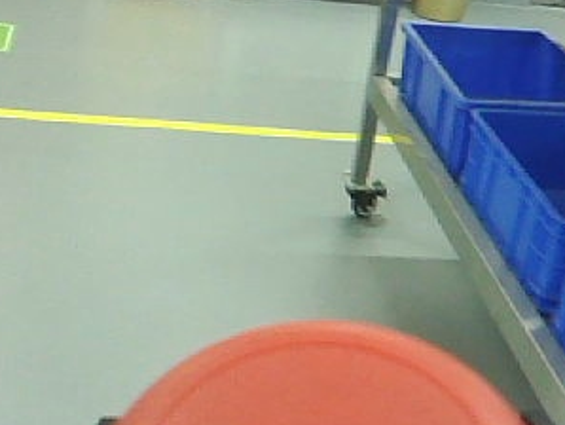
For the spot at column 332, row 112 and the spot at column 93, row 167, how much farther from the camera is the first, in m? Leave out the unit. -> 0.58
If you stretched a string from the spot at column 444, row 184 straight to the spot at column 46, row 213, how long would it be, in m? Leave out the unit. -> 0.97
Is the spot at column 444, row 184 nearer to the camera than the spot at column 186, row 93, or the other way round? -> spot at column 444, row 184
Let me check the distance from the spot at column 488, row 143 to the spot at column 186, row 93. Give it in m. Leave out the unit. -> 1.55
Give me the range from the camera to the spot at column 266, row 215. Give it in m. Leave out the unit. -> 2.33
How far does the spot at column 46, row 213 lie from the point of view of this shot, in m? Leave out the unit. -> 2.20
